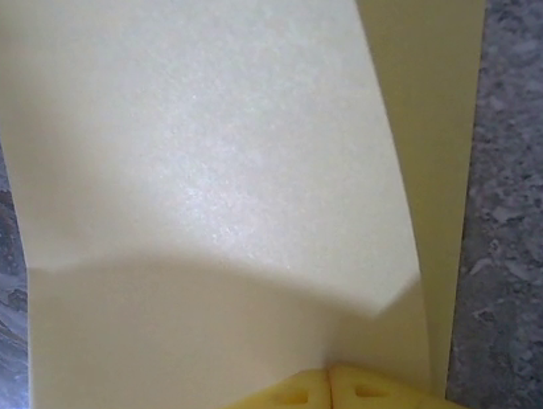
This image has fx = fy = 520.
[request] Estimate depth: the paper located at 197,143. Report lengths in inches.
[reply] 3.5 in
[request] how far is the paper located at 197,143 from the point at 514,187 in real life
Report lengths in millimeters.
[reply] 51 mm
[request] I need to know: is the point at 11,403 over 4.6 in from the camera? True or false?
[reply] true
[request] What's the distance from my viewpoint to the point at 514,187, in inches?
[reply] 2.6 in
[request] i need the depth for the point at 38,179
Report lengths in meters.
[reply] 0.117 m
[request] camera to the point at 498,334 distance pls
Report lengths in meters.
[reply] 0.073 m
